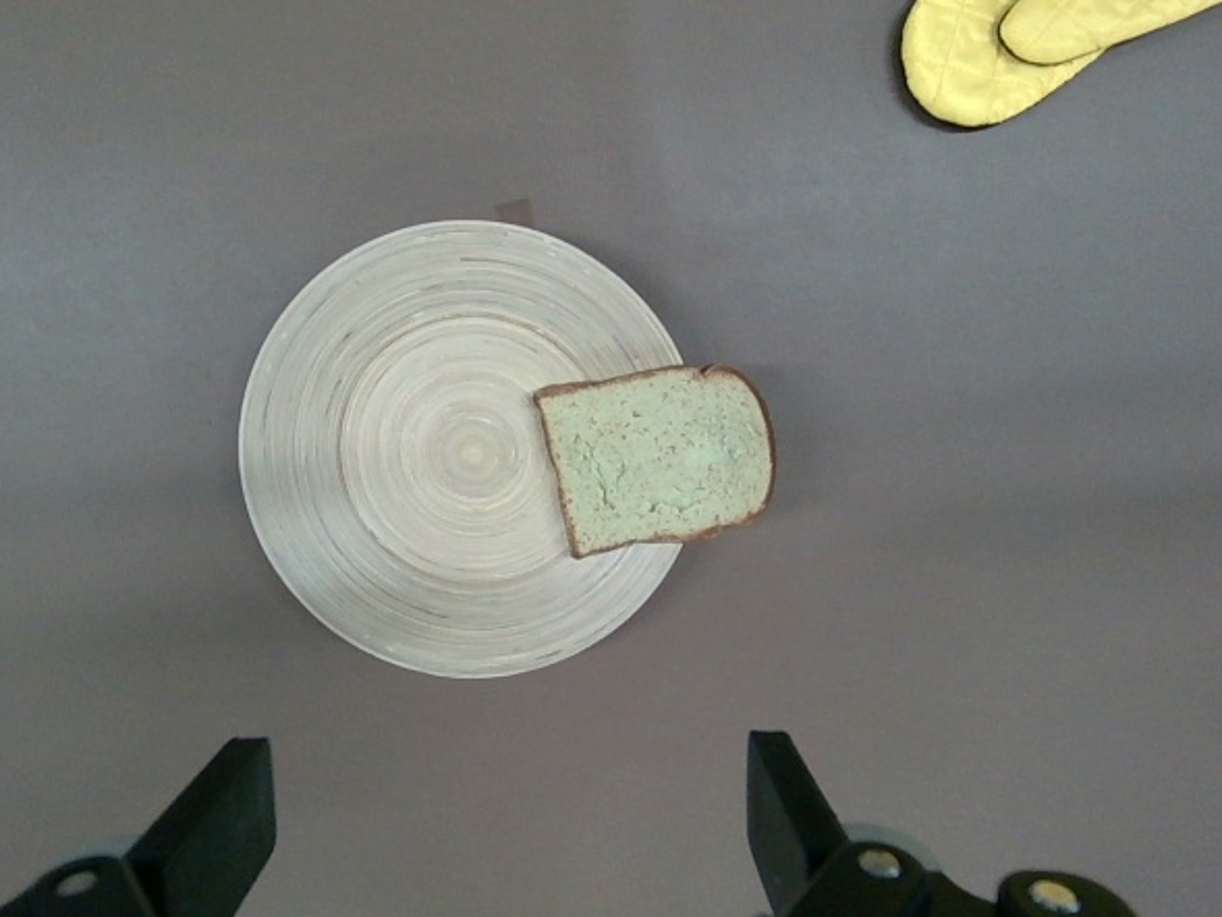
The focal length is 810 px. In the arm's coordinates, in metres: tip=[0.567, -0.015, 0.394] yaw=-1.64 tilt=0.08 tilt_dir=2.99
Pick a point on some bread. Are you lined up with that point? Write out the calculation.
Bread: at (662, 453)
Where the gripper would land: (552, 447)
Error right in the image ≈ 0.069 m
Error up in the image ≈ -0.001 m
Image right, in the arm's axes = (cos(yaw), sin(yaw)) = (cos(-1.64), sin(-1.64)) = (-0.069, -0.998)
Image up, in the arm's axes = (-sin(yaw), cos(yaw)) = (0.998, -0.069)
Move = error right × image right + error up × image up = 0.069 × (-0.069, -0.998) + (-0.001) × (0.998, -0.069) = (-0.006, -0.069) m
New position = tip + move = (0.567, -0.015) + (-0.006, -0.069) = (0.561, -0.084) m
Distance to move = √((-0.006)² + (-0.069)²) = 0.069 m
Lined up (within 0.02 m)? 0.069 ≥ 0.02, so no
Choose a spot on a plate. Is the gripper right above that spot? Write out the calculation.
Plate: at (399, 484)
Where the gripper would land: (552, 447)
Error right in the image ≈ -0.106 m
Error up in the image ≈ -0.027 m
Image right, in the arm's axes = (cos(yaw), sin(yaw)) = (cos(-1.64), sin(-1.64)) = (-0.069, -0.998)
Image up, in the arm's axes = (-sin(yaw), cos(yaw)) = (0.998, -0.069)
Move = error right × image right + error up × image up = -0.106 × (-0.069, -0.998) + (-0.027) × (0.998, -0.069) = (-0.020, 0.108) m
New position = tip + move = (0.567, -0.015) + (-0.020, 0.108) = (0.547, 0.093) m
Distance to move = √((-0.020)² + 0.108²) = 0.110 m
Lined up (within 0.02 m)? 0.110 ≥ 0.02, so no
